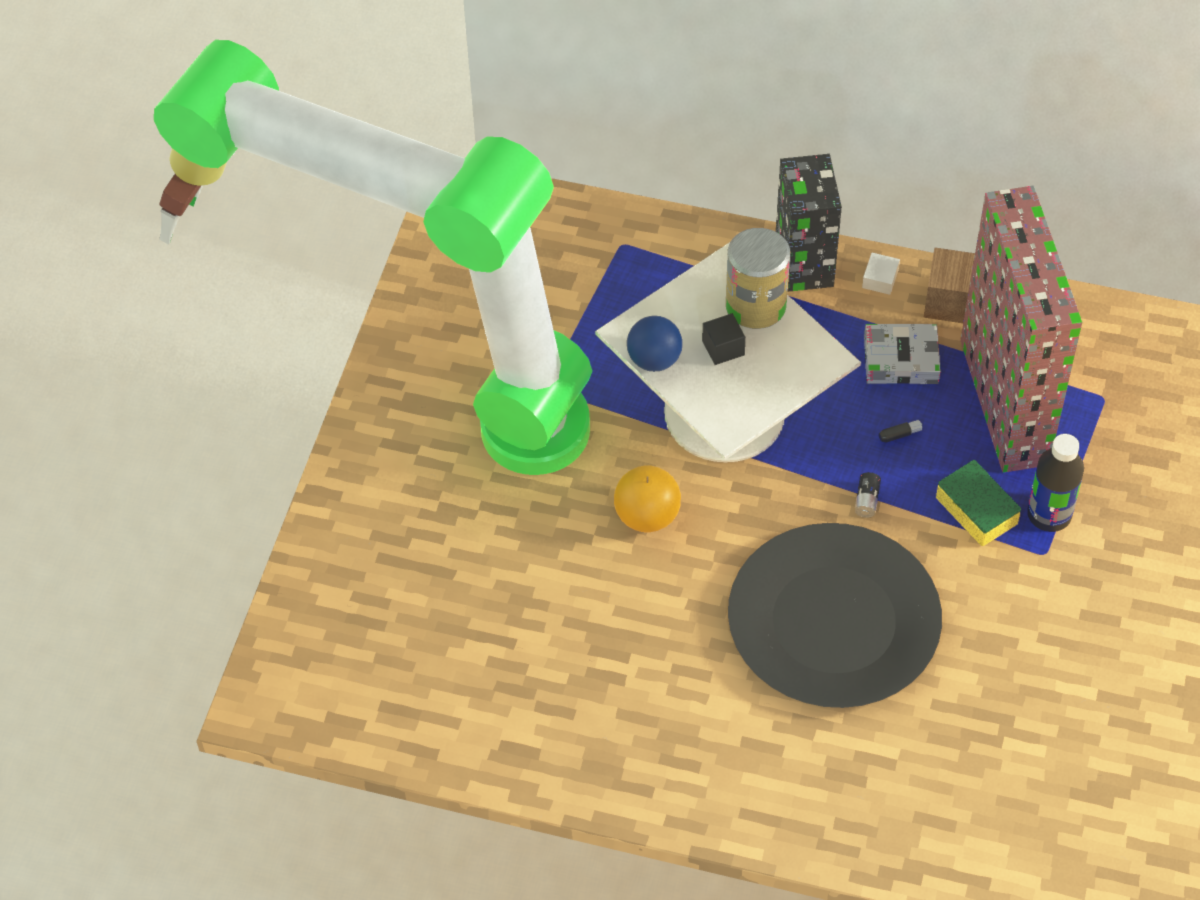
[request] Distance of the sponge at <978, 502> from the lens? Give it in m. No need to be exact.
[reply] The depth of the sponge at <978, 502> is 3.1 metres.
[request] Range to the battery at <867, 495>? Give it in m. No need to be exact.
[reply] The z-distance from the camera to the battery at <867, 495> is 3.1 metres.
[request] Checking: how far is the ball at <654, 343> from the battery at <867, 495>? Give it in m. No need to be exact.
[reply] A string stretched from the ball at <654, 343> to the battery at <867, 495> would measure 0.3 metres.
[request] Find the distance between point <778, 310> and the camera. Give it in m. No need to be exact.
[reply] Relative to the camera, point <778, 310> sits at a depth of 3.1 metres.
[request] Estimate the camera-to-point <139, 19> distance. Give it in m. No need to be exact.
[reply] Point <139, 19> sits 4.5 metres from the camera.
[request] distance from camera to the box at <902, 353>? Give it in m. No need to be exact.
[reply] From where the picture was taken, the box at <902, 353> is about 3.2 metres away.
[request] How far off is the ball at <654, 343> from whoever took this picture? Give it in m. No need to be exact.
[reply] In camera coordinates, the ball at <654, 343> has a depth of 3.0 metres.
